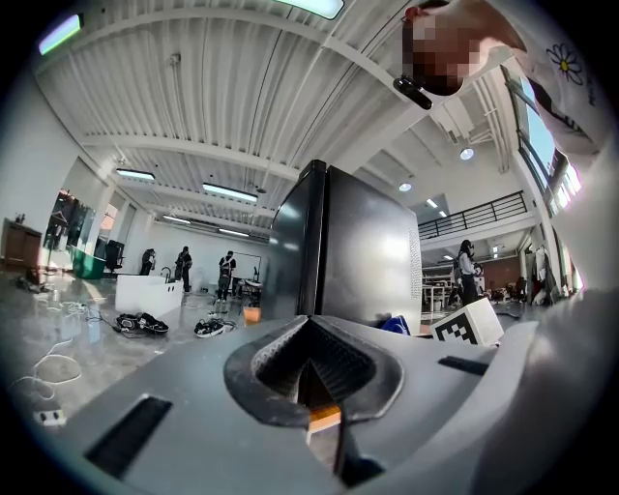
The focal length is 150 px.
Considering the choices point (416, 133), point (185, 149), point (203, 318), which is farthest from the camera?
point (416, 133)

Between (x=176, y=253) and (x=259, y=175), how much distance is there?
421.6 cm

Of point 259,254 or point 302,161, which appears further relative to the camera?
point 259,254

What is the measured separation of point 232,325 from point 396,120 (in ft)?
11.84

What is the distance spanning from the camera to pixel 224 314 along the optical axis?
2782mm

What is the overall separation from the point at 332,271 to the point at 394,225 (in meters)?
0.23

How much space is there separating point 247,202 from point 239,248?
167.7 centimetres

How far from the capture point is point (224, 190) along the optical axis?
268.1 cm

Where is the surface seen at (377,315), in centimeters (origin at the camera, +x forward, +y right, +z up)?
(26.7, 14.4, -14.5)

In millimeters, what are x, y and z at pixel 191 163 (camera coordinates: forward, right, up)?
(2277, -2360, 1649)

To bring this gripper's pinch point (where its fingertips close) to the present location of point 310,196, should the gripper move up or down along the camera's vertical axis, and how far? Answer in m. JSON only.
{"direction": "up", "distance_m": 0.142}

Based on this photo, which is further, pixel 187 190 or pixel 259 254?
pixel 259 254

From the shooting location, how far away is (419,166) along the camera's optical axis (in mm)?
4047

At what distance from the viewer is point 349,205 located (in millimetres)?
287

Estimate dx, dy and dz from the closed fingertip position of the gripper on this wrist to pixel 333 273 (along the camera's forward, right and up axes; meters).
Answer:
(0.129, 0.035, 0.006)

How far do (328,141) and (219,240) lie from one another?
4648 mm

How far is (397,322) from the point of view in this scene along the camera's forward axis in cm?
25.6

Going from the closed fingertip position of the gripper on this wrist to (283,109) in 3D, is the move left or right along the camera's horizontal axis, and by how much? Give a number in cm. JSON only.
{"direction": "left", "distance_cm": 30.2}

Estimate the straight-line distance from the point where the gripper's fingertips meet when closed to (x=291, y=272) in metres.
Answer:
0.15

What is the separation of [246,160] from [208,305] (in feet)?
11.69

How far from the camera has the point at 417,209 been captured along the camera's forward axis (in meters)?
5.43

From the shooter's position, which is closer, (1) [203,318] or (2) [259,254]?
(1) [203,318]

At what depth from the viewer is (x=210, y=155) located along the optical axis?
1933 millimetres

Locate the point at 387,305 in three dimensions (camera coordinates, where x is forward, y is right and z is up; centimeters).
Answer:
(28.4, 17.4, -13.2)

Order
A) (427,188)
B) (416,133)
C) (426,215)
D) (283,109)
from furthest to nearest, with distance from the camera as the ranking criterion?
1. (426,215)
2. (427,188)
3. (416,133)
4. (283,109)

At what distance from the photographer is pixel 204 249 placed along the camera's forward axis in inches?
178.42

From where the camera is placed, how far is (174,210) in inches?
156.12
